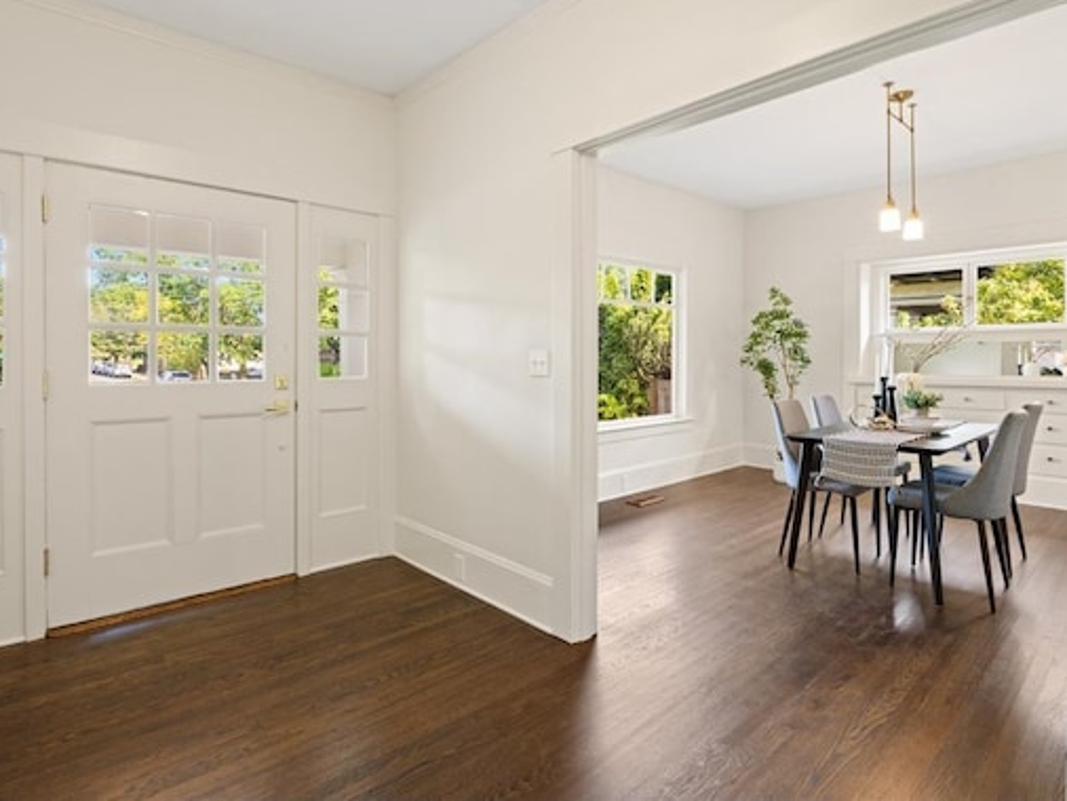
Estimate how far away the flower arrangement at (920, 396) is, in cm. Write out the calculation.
Opposite edges: (899, 394), (941, 394)
True span ≈ 28.0 cm
Span in pixels = 941 - 899 = 42 px
Focal length ≈ 620 px
Distance = focal length × true span / span in pixels = 620 × 28.0 / 42 = 413.3 cm
